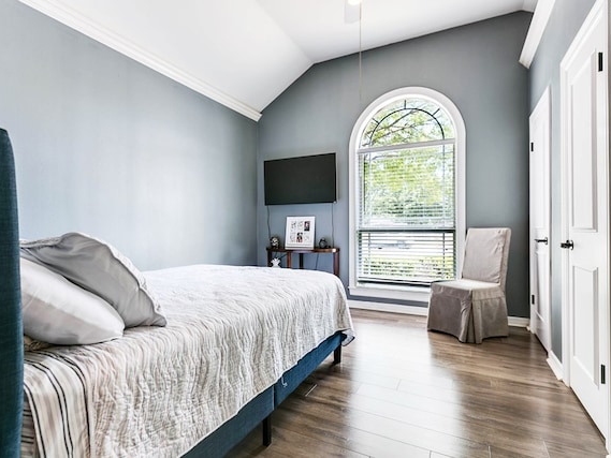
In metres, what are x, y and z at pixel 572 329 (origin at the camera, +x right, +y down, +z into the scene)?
(1.71, 0.64, 2.06)

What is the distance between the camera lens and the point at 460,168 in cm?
369

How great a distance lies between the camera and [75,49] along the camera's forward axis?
2651mm

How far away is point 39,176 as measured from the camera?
239cm

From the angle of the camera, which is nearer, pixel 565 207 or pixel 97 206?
pixel 565 207

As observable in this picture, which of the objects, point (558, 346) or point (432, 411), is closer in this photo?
point (432, 411)

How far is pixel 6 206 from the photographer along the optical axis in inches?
24.0

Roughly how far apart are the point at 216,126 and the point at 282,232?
1.72m

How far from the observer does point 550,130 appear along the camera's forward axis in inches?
100

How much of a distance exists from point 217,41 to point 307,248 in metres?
2.65

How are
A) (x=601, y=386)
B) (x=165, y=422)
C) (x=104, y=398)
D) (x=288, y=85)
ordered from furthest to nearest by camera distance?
(x=288, y=85), (x=601, y=386), (x=165, y=422), (x=104, y=398)

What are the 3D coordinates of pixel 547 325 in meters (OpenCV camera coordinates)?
(1.98, 0.79, 2.64)

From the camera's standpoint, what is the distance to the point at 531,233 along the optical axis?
330 cm

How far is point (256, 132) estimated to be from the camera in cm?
494

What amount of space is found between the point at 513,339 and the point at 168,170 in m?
3.85

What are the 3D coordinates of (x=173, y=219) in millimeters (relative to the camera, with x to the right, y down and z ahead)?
(-1450, -108, 3556)

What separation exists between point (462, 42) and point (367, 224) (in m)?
2.38

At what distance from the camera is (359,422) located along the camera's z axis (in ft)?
5.73

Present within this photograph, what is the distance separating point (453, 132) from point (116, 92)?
3.58 meters

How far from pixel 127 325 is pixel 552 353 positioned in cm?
290

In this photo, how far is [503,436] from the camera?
1617 millimetres

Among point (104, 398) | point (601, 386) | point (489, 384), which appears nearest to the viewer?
point (104, 398)
